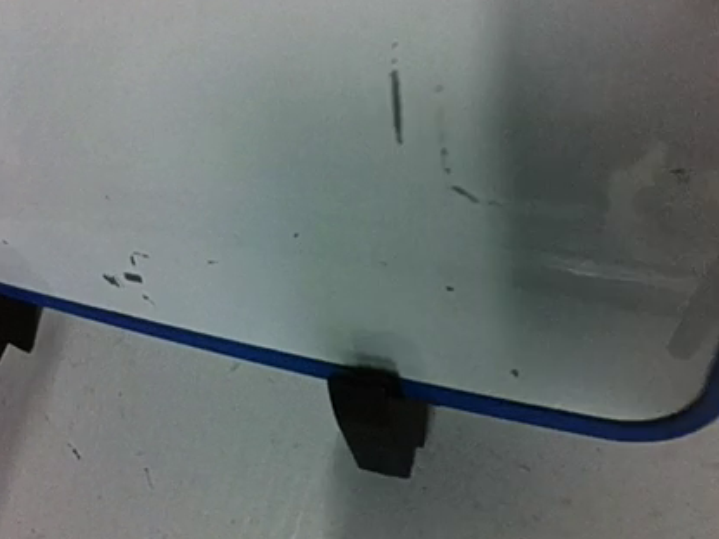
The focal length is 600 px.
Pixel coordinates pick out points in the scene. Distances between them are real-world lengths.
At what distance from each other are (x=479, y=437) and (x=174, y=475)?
9.4cm

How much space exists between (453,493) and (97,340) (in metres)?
0.131

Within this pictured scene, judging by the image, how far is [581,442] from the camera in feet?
0.433

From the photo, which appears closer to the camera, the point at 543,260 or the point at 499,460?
the point at 543,260

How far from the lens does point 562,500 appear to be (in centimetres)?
13.0

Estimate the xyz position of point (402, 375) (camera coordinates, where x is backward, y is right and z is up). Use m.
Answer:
(-0.116, 0.008, -0.021)

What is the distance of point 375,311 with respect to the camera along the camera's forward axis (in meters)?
0.106

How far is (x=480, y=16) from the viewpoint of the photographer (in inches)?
2.53

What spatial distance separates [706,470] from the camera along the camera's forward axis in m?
0.119

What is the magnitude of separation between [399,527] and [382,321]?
6.7 cm

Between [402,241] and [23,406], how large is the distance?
0.609 feet

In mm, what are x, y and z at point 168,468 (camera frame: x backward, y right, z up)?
(-172, -60, -60)

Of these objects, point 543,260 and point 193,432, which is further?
point 193,432

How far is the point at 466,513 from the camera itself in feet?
0.451

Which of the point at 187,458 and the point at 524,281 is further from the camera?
the point at 187,458

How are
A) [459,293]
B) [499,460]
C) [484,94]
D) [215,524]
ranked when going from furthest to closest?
[215,524] → [499,460] → [459,293] → [484,94]

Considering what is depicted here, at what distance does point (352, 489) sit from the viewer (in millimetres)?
149

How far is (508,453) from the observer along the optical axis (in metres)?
0.138

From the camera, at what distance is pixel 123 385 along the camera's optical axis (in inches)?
7.30

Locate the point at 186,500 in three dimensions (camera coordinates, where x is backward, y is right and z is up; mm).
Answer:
(-167, -54, -69)

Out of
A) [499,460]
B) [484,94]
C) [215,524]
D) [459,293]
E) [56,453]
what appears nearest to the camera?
[484,94]

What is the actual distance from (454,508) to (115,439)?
0.114 meters
